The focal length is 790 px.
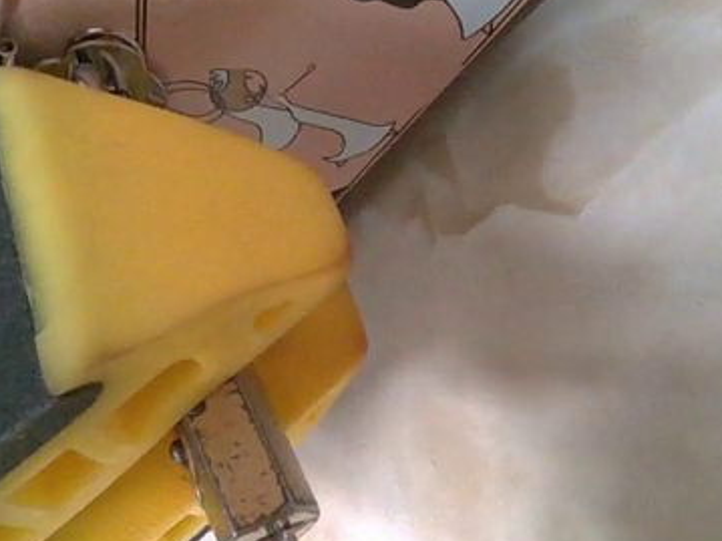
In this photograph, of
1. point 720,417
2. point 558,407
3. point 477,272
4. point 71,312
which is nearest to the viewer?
point 71,312

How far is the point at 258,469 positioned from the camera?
8.9 centimetres

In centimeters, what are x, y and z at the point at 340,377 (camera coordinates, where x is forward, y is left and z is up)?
(11.3, 0.3, -1.5)

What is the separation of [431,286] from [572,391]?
4.0 cm

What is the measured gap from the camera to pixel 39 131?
7.6 centimetres

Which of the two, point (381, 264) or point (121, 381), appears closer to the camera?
point (121, 381)

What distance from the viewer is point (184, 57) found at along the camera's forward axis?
0.12 metres

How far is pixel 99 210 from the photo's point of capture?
7.4cm

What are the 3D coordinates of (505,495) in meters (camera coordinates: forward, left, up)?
(0.122, -0.022, -0.035)

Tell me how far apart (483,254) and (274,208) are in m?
0.06

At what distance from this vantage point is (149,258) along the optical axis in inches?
2.95

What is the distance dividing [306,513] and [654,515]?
0.143 feet

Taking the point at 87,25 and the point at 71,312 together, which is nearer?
the point at 71,312

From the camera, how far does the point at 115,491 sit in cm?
10.6

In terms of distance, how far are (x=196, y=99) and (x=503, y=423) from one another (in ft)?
0.23

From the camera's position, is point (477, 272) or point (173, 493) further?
point (477, 272)

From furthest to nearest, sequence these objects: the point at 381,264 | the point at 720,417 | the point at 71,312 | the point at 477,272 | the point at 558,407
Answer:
the point at 381,264 → the point at 477,272 → the point at 558,407 → the point at 720,417 → the point at 71,312

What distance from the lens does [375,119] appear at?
0.469 feet

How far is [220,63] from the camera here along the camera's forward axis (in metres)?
0.12

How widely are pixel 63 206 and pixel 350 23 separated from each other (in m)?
0.06

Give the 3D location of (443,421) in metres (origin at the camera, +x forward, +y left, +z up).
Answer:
(0.137, -0.014, -0.026)

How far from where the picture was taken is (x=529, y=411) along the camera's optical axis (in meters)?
0.12

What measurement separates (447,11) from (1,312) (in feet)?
0.28
